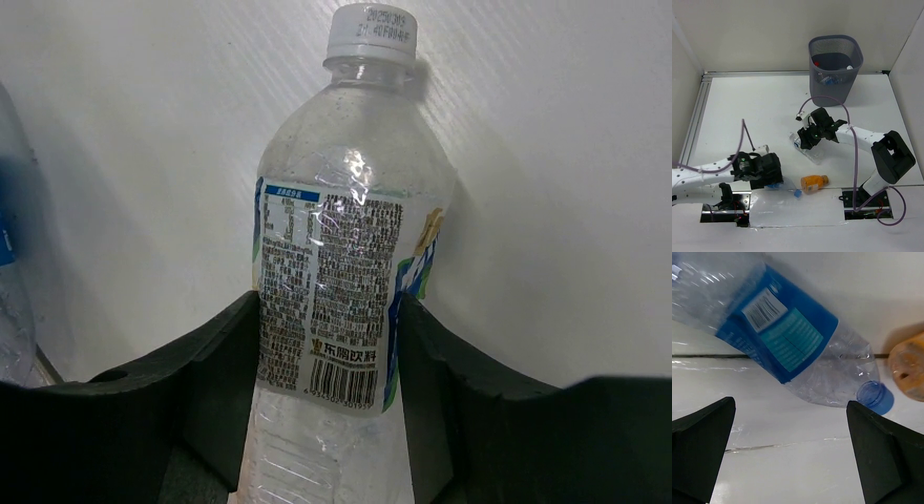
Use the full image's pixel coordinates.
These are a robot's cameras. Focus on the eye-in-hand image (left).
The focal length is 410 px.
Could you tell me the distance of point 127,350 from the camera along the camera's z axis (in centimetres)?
23.5

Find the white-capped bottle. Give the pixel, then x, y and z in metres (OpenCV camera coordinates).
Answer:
(339, 242), at (-0.002, -0.002, 0.124)

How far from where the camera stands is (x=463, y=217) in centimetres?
17.8

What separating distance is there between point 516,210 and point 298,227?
98 mm

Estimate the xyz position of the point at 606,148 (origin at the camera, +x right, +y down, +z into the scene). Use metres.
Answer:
(0.102, -0.039, 0.160)

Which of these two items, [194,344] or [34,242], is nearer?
[194,344]

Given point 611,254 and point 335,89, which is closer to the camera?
point 335,89

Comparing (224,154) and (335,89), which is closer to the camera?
(335,89)

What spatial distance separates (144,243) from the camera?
21.9 cm

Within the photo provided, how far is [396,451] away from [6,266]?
11.68 inches

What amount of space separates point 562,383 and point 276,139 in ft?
0.52

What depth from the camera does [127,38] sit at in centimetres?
19.9

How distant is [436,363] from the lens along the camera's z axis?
85 millimetres

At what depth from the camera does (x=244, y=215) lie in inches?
7.95

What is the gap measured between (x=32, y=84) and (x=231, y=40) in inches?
4.69

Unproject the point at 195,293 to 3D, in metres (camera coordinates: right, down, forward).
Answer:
(-0.079, 0.023, 0.217)

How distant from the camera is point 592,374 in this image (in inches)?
6.99

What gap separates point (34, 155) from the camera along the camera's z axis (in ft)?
0.74
